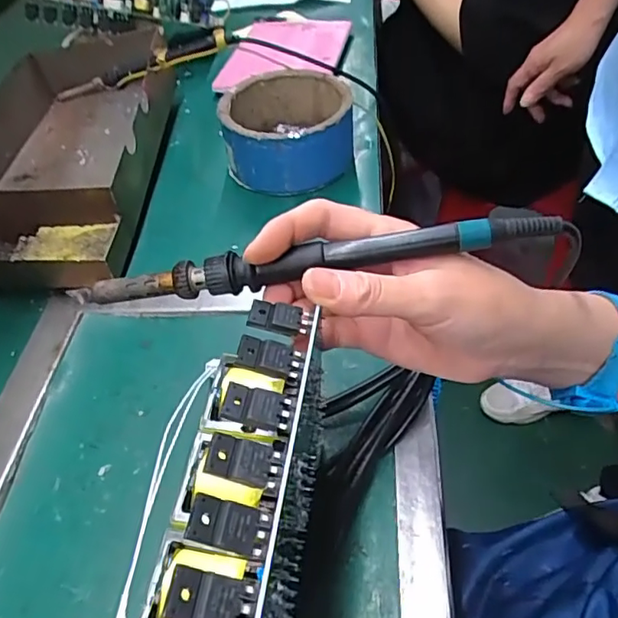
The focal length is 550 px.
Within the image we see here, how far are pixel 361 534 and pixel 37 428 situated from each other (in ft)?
0.74

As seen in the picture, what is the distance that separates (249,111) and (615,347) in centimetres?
39.7

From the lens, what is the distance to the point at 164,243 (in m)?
0.49

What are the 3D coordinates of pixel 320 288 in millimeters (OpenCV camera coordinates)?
(5, -9, 236)

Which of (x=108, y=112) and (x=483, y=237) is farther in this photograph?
(x=108, y=112)

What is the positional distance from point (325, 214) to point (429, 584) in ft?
0.64

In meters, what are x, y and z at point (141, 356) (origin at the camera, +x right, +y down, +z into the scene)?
(-0.124, 0.035, 0.407)

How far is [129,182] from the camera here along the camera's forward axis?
18.41 inches

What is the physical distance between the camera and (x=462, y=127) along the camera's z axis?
96.8 cm

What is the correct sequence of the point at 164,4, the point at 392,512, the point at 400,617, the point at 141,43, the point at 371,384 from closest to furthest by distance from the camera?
the point at 400,617 < the point at 392,512 < the point at 371,384 < the point at 141,43 < the point at 164,4

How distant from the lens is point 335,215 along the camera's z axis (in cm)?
26.3

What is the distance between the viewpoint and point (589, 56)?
677 millimetres

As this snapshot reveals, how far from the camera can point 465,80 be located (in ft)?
3.04

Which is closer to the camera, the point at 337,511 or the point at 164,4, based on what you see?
the point at 337,511

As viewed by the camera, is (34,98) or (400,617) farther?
(34,98)

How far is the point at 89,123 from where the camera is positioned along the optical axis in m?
0.61

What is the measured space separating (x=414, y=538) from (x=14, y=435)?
265 millimetres

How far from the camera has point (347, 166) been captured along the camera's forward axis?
1.754 ft

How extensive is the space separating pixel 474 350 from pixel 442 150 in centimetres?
84.6

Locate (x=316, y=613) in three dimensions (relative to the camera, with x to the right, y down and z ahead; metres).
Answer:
(0.004, 0.157, 0.284)

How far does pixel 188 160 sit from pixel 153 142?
6.6cm

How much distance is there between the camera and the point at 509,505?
3.165 feet

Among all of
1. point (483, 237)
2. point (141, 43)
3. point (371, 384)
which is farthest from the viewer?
point (141, 43)
